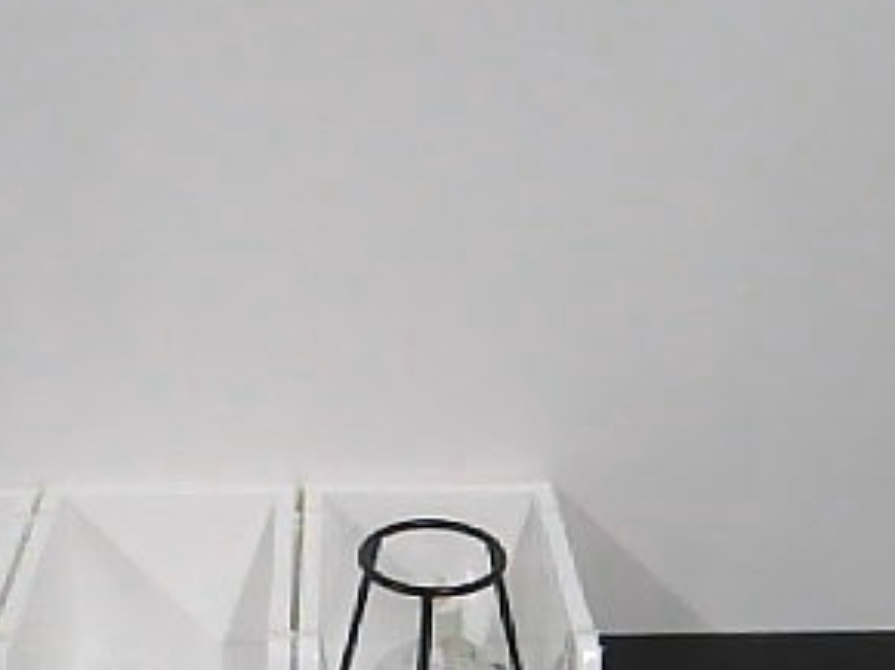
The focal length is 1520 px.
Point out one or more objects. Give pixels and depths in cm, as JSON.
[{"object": "black wire tripod stand", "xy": [427, 560], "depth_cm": 94.5}]
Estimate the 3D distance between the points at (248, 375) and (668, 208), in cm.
26.5
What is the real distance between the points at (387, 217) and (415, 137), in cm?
4.8
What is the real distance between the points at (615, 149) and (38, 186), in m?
0.33
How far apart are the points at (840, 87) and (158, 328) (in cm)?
41.3
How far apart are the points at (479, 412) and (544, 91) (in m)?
0.20
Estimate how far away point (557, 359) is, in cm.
91.1
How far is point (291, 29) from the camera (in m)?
0.83
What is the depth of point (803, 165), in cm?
86.6
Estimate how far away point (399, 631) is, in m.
0.97
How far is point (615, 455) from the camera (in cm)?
93.6
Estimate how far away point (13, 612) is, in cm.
80.5
